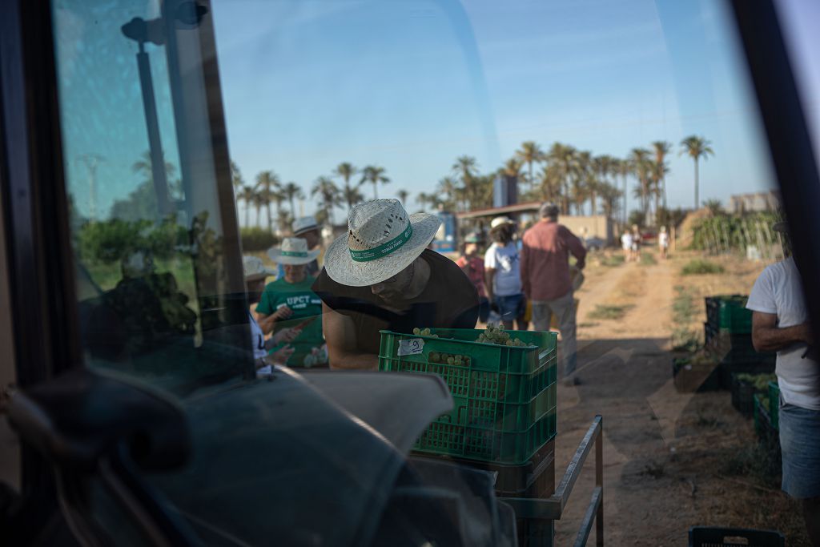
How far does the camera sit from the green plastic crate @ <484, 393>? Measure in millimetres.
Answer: 2950 millimetres
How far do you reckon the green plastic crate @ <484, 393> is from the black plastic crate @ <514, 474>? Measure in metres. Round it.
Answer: 0.26 metres
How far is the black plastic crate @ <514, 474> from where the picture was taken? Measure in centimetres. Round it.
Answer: 291 centimetres
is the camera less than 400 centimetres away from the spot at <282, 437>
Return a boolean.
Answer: True
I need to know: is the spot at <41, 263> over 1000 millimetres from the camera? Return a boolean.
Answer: True
